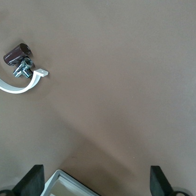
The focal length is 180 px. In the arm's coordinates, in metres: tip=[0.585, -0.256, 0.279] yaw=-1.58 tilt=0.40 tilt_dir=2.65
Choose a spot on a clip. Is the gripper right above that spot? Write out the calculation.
Clip: pixel (1, 81)
Spot straight below the gripper: (126, 82)
Offset right in the picture ≈ -0.336 m
Offset up in the picture ≈ -0.009 m
Picture right, in the arm's axes = (cos(yaw), sin(yaw)) = (cos(-1.58), sin(-1.58)) = (-0.009, -1.000)
Picture up, in the arm's axes = (-sin(yaw), cos(yaw)) = (1.000, -0.009)
Move = offset right × picture right + offset up × picture up = -0.336 × (-0.009, -1.000) + (-0.009) × (1.000, -0.009) = (-0.006, 0.336) m
New position = tip + move = (0.585, -0.256) + (-0.006, 0.336) = (0.579, 0.080) m
Length of the move = √((-0.006)² + 0.336²) = 0.336 m
Lined up (within 0.02 m)? 0.336 ≥ 0.02, so no
